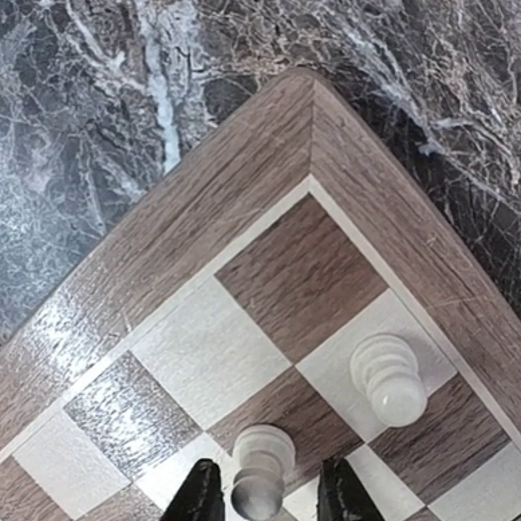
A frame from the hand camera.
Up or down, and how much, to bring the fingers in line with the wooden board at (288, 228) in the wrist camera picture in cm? Around 4.4 cm up, I think.
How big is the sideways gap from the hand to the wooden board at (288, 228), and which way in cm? It comes to 0.4 cm right.
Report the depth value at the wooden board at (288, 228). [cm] Somewhere near 10.9 cm.
